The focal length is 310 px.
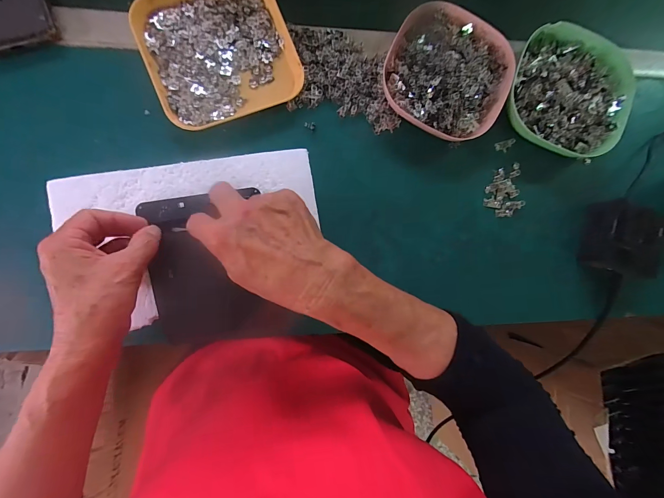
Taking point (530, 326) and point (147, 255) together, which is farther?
point (530, 326)

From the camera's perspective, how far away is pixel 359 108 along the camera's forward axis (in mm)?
347

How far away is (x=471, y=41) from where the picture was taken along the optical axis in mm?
344

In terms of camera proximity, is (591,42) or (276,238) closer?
(276,238)

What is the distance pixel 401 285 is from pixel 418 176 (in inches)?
4.97

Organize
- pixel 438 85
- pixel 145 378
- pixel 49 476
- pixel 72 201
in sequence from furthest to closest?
pixel 145 378, pixel 438 85, pixel 72 201, pixel 49 476

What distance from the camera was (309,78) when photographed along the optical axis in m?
0.34

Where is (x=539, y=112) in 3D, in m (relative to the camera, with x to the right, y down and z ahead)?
(0.235, -0.155, 0.355)

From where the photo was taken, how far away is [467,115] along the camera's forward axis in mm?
342

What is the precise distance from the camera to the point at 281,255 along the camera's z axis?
0.22m

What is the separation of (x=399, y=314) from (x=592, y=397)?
0.49m

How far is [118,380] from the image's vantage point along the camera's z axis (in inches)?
19.17

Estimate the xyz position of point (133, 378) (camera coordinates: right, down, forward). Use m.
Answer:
(-0.318, 0.209, 0.503)

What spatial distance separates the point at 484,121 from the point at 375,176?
13.3cm

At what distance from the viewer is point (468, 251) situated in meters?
0.36

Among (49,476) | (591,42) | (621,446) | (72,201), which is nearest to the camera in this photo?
(49,476)

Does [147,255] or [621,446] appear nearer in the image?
[147,255]

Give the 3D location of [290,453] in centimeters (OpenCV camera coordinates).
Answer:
(-3.1, 15.4, 23.6)

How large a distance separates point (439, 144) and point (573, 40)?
0.19 meters

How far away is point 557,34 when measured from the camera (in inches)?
14.00

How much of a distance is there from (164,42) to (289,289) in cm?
29.4

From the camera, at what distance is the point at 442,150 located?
1.179ft

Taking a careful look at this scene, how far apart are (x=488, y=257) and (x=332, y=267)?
22.1 centimetres
